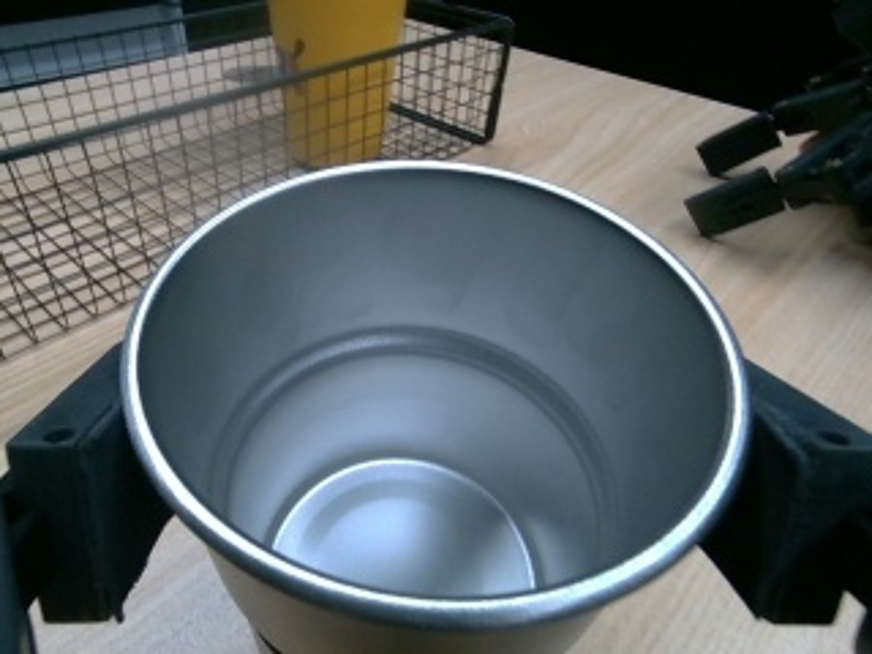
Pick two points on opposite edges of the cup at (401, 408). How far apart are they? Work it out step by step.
Physical size ≈ 6.6 cm
Edges: (126, 408), (748, 408)
Size in the image = 748 - 126 = 622 px
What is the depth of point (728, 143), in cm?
36.2
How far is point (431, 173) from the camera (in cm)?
9.0
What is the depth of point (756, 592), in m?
0.068
